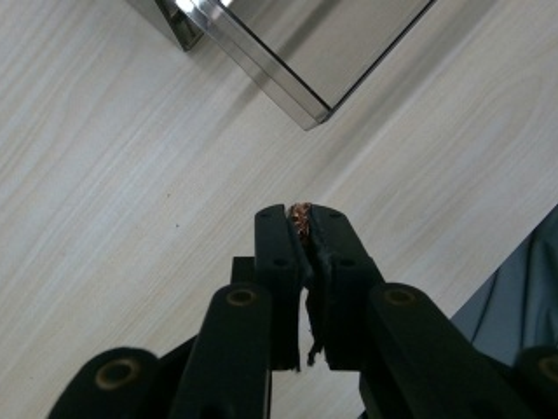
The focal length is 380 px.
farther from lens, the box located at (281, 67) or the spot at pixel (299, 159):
The spot at pixel (299, 159).
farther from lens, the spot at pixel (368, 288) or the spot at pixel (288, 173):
The spot at pixel (288, 173).
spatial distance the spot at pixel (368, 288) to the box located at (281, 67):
9.0 cm.
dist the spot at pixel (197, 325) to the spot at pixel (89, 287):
7.1 cm.
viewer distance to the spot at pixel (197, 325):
23.6 cm.
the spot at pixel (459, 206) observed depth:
23.8 cm.
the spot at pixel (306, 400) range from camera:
24.3 cm.
